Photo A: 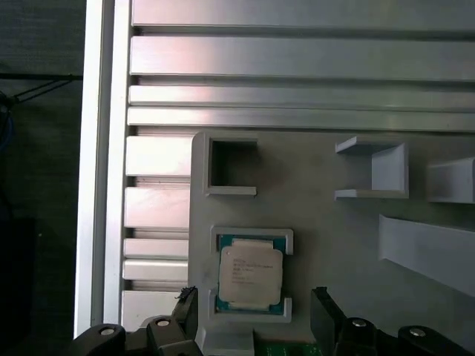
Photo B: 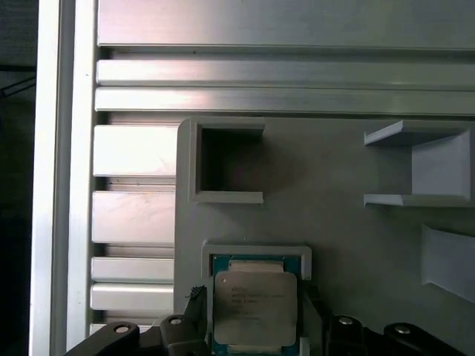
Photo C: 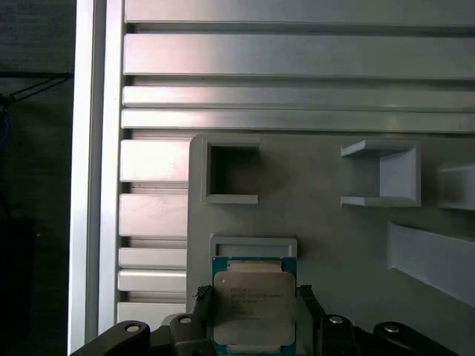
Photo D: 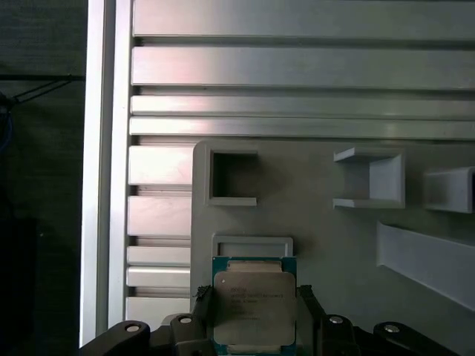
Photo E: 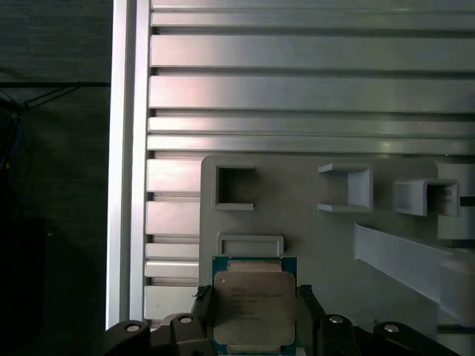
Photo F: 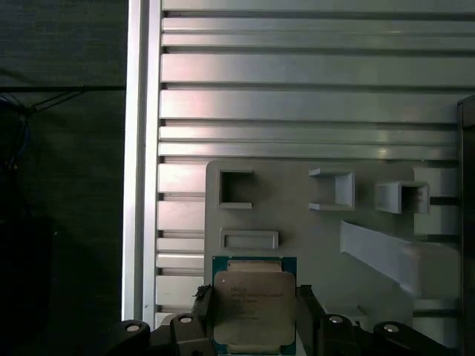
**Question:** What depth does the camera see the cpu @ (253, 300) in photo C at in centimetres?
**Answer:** 15.1 cm

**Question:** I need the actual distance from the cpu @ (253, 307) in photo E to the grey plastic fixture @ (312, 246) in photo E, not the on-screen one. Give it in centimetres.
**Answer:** 13.1 cm

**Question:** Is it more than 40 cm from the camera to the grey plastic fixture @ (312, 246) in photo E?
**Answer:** No

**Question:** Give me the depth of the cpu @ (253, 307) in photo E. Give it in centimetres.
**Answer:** 15.1 cm

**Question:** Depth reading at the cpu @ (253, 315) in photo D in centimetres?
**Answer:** 15.1 cm

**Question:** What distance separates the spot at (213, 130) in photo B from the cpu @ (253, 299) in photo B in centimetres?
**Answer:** 8.8 cm

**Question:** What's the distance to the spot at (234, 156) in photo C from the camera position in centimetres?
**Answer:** 20.7 cm

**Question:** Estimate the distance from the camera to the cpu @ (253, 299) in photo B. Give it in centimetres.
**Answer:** 15.1 cm

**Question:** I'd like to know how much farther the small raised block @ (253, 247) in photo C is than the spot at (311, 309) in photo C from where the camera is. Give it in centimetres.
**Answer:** 7.1 cm

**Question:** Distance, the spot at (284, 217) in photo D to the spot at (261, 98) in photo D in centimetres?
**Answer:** 9.5 cm

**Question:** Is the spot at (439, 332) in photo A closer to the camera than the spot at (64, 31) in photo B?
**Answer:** No

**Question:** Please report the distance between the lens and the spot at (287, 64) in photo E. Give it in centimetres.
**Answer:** 27.8 cm

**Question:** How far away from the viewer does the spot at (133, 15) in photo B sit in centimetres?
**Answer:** 17.8 cm

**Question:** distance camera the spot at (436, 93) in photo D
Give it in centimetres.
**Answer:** 23.1 cm

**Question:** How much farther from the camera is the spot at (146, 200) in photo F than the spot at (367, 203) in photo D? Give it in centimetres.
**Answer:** 13.1 cm

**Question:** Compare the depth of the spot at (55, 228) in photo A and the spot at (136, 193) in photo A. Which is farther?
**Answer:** The spot at (55, 228) in photo A

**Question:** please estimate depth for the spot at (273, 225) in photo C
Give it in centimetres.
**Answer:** 20.7 cm

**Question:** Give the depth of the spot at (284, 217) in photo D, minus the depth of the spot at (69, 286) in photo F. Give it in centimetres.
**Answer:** -93.3 cm

